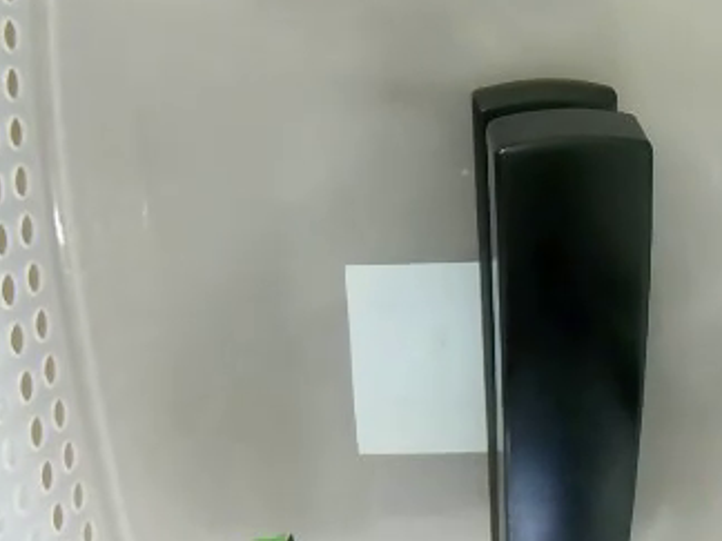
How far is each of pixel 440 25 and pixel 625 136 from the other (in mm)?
67

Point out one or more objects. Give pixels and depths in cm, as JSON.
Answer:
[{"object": "white paper square", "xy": [413, 355], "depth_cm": 19.9}]

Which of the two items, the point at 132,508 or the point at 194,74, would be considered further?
the point at 132,508

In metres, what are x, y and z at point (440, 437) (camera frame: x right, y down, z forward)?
(0.020, 0.043, 0.203)

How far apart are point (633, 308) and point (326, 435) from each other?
0.095 meters

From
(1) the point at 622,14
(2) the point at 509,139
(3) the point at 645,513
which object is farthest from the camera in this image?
(3) the point at 645,513

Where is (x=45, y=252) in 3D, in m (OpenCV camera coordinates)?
(-0.080, -0.005, 0.195)

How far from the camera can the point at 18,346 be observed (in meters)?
0.184

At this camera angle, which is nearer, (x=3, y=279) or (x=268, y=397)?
(x=3, y=279)

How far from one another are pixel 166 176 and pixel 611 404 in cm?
11.8

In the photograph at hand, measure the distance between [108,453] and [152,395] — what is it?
0.077 ft

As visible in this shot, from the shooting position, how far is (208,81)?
189mm

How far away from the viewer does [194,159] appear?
7.61 inches

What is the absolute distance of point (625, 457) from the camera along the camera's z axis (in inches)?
5.92

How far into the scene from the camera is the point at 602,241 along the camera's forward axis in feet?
0.442

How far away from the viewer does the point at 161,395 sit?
0.208 meters

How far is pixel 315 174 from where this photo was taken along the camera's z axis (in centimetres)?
19.1

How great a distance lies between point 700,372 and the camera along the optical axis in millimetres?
192
